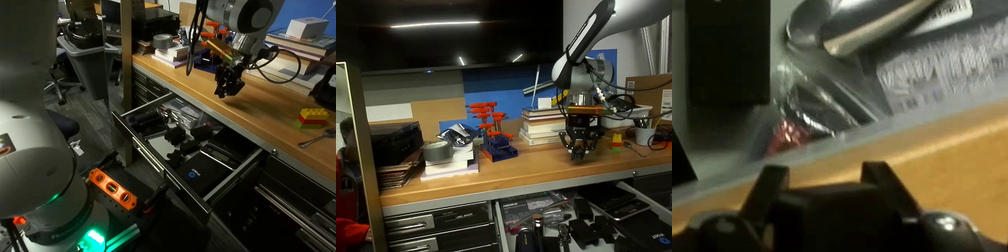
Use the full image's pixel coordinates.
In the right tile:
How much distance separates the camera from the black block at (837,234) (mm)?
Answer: 135 mm.
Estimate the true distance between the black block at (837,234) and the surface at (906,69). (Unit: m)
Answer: 0.223 m.
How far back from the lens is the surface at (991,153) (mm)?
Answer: 229 mm.
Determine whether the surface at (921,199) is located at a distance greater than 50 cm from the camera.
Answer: No.
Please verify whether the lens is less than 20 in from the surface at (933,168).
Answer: Yes.
